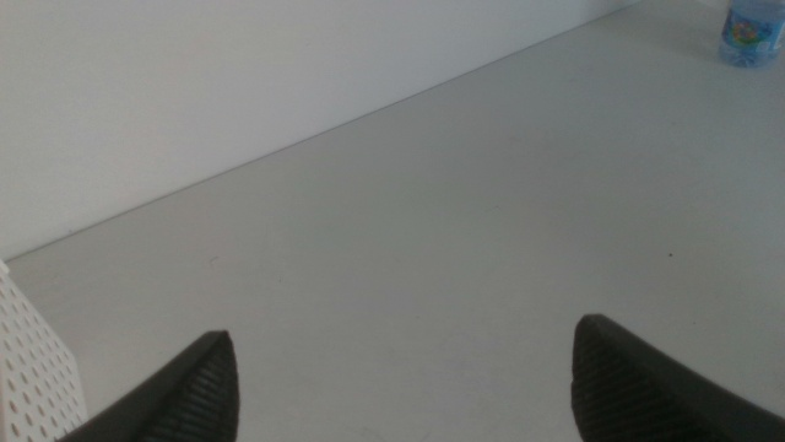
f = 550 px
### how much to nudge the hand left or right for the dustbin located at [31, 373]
24.4 centimeters left

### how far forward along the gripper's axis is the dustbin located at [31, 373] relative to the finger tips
20.9 centimeters

